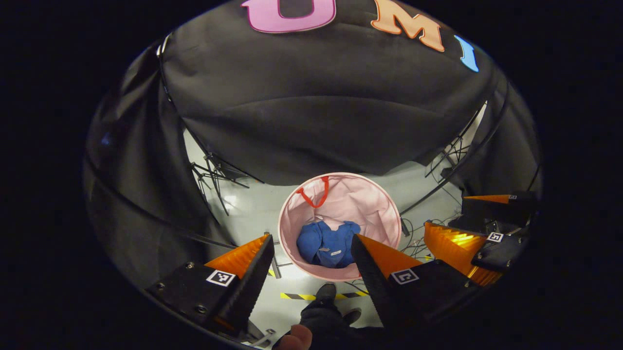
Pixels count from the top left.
the surface at (302, 216) distance to camera (inches) ... 23
the surface at (189, 222) distance to camera (inches) ... 21
the surface at (421, 166) distance to camera (inches) ... 40
the surface at (337, 235) distance to camera (inches) ... 25
the surface at (313, 292) distance to camera (inches) ... 23
the surface at (379, 213) distance to camera (inches) ... 18
estimated depth of the surface at (355, 245) (inches) ... 6
